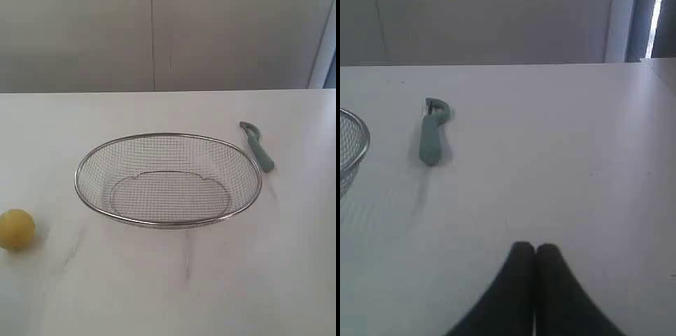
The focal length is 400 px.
(1) How much does the wrist need to advance for the fingertips to be even with the peeler at pixel [431, 133]? I need it in inches. Format: JSON
Solution: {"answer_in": 14.6}
(2) Which way is the peeler at pixel [431, 133], left or right of the gripper jaws? Format: JSON
Solution: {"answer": "left"}
